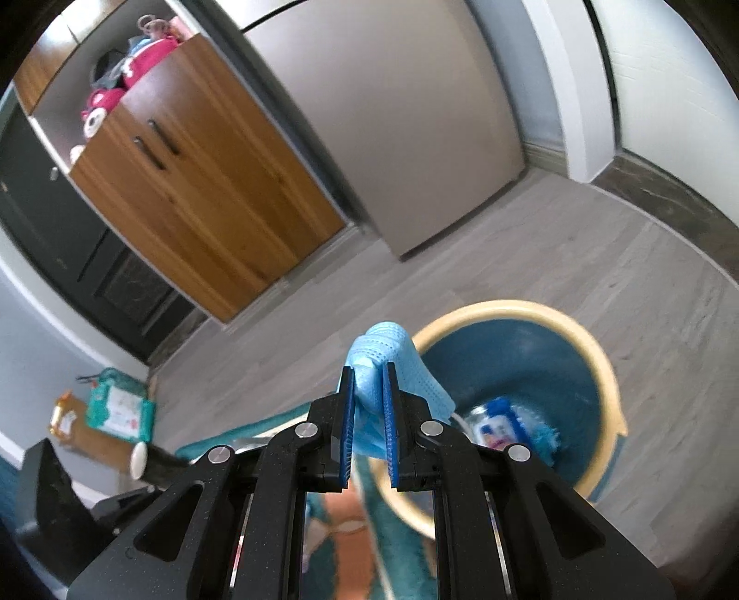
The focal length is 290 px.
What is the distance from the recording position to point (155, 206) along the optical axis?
2.103ft

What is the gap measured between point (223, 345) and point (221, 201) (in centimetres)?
62.1

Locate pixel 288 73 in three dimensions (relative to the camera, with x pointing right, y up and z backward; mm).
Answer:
(-167, 477, -422)

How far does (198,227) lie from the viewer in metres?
0.745

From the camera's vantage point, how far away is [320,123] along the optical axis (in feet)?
1.692

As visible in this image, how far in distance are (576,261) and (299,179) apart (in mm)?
803

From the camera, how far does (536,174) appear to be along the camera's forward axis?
782 mm

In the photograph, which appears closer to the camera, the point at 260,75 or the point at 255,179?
the point at 260,75

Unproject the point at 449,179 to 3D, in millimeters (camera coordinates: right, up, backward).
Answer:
(215, 343, -700)

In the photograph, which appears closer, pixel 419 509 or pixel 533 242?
pixel 419 509

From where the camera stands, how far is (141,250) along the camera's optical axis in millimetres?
690

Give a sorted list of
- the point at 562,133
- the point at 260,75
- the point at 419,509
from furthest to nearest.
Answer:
the point at 562,133, the point at 260,75, the point at 419,509

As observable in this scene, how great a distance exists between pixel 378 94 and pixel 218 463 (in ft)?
2.253

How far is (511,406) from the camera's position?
16.81 inches

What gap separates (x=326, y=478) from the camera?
6.4cm

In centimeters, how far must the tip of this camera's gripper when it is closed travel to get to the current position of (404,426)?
5.3

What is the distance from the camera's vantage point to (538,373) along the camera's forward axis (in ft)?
1.085

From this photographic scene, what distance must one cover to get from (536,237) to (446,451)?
2.447ft

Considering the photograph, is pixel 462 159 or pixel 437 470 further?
pixel 462 159

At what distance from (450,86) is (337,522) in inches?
34.95

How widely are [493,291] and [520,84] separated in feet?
2.191

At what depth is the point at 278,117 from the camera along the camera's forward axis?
678 millimetres

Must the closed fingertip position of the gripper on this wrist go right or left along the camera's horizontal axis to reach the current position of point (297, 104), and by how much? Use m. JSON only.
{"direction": "left", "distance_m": 0.154}

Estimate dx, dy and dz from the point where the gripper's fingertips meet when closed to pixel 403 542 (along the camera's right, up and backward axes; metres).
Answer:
(0.033, -0.205, -0.084)

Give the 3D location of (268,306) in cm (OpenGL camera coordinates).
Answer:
(-37.9, -0.4, -101.0)

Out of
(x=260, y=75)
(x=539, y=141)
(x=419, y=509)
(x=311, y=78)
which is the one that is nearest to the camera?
(x=419, y=509)

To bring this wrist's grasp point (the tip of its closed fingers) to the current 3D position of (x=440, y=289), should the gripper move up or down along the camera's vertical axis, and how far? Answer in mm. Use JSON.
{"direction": "up", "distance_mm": 76}
